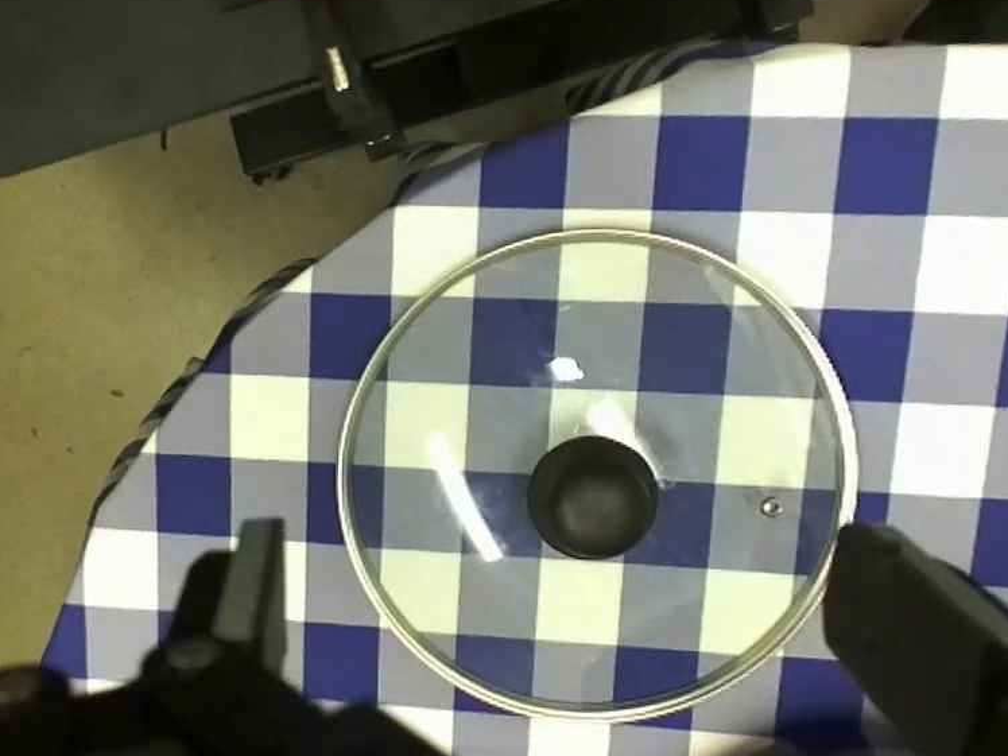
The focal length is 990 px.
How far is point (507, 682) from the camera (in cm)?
52.4
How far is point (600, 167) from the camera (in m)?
0.469
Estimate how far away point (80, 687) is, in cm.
57.1
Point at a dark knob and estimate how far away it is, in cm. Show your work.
Position in the image: (596, 485)
Edges: (527, 497), (656, 497)
Size in pixels = 656 - 527 = 129 px
Physical size ≈ 5.8 cm
Distance = focal length * physical size / size in pixels = 990 * 5.8 / 129 = 44.5 cm
